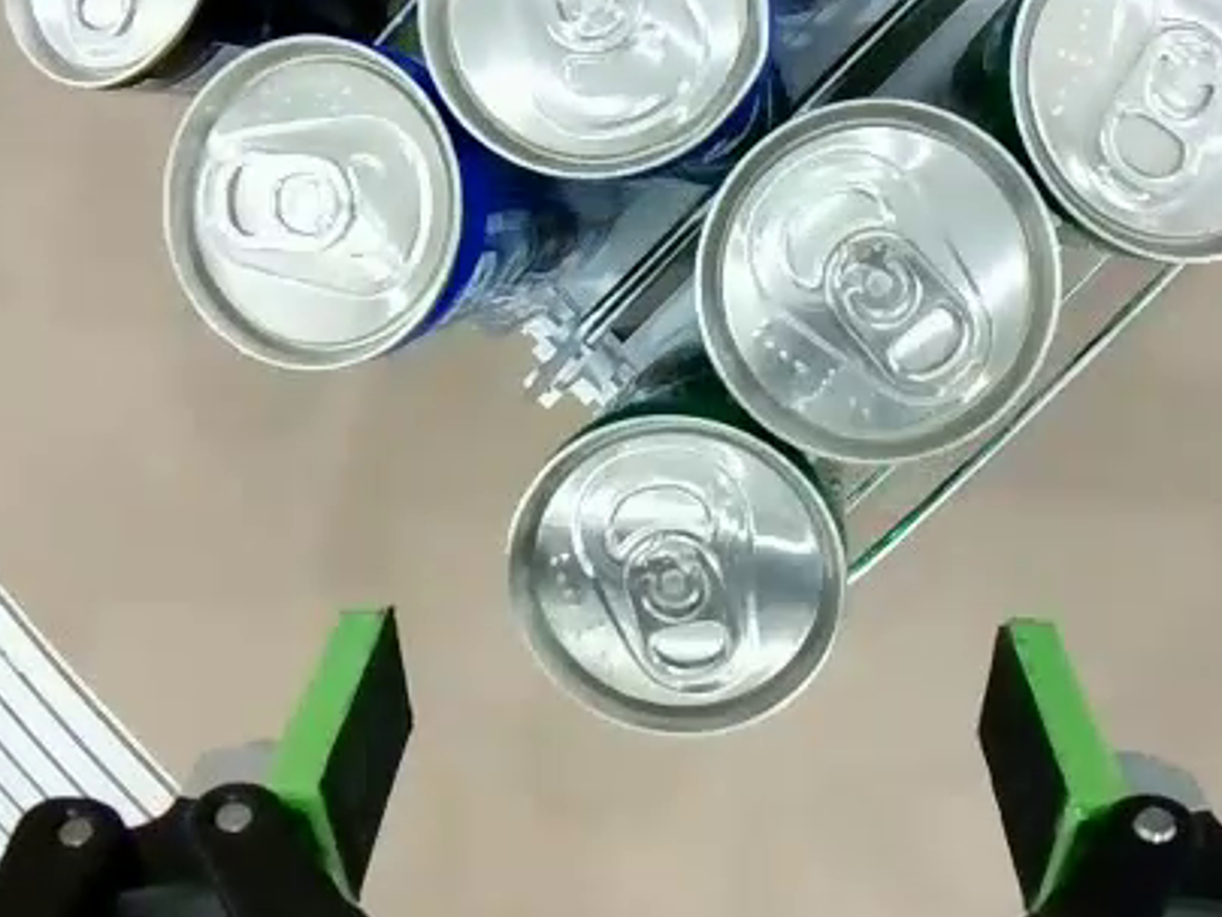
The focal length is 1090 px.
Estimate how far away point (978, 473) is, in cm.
29.5
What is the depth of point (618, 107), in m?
0.151
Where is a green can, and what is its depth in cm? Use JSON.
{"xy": [673, 540], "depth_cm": 16.0}
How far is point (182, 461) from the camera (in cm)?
32.8
